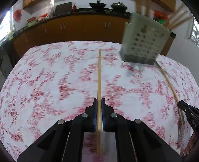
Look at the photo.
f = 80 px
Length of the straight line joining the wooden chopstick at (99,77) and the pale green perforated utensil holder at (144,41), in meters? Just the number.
0.153
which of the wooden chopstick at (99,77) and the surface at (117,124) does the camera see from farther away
wooden chopstick at (99,77)
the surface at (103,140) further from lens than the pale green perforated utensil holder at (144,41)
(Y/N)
N
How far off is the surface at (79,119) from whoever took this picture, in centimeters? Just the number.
6.8
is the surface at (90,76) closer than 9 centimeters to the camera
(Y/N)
N
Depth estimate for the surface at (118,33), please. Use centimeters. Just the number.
112.1
